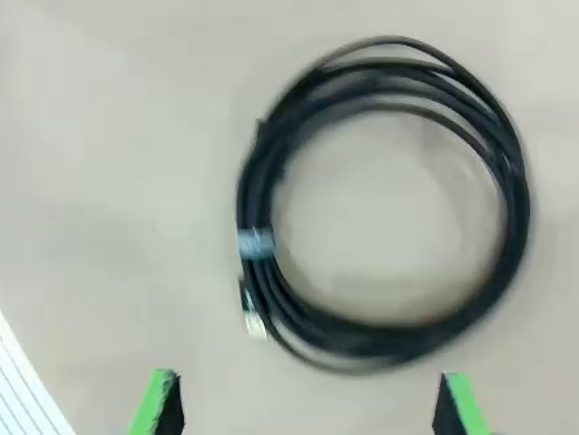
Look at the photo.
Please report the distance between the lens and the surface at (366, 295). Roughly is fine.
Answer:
In this image, the depth of the surface at (366, 295) is roughly 234 mm.
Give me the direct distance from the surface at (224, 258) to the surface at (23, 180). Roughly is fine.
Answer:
The surface at (224, 258) and the surface at (23, 180) sit about 141 mm from each other.
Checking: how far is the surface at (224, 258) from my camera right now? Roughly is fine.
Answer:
From the lens, the surface at (224, 258) is about 244 mm away.
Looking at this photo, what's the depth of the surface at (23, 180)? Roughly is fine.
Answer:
The depth of the surface at (23, 180) is 260 mm.
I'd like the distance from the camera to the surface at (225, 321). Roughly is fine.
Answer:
The distance from the camera to the surface at (225, 321) comes out to 249 mm.
